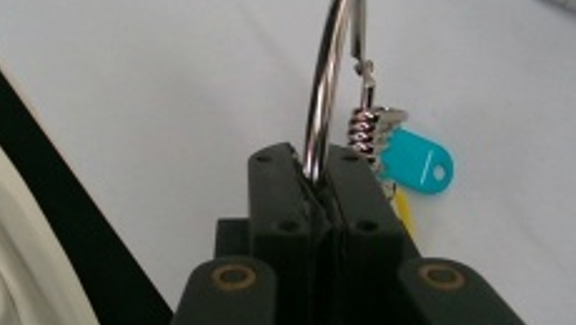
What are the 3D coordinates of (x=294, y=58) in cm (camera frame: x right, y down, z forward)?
(0.2, -4.7, 24.8)

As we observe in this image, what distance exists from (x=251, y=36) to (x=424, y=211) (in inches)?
4.35

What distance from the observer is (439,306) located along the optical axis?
0.220 feet

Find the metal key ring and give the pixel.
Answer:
(334, 61)

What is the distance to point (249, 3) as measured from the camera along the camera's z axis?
9.95 inches

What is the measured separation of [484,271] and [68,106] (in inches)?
8.49

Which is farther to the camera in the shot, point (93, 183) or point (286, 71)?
point (93, 183)

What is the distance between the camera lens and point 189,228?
26.3cm

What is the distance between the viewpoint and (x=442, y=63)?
23.2 cm

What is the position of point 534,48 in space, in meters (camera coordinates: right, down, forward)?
(0.098, -0.046, 0.223)

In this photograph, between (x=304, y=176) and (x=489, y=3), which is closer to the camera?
(x=304, y=176)

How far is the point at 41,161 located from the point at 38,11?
11.6 centimetres

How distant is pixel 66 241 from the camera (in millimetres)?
364

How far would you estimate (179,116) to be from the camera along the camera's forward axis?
0.263m

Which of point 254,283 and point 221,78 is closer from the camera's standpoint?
point 254,283

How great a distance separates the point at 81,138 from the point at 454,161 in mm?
184

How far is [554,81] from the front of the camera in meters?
0.221

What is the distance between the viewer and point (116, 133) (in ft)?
0.893
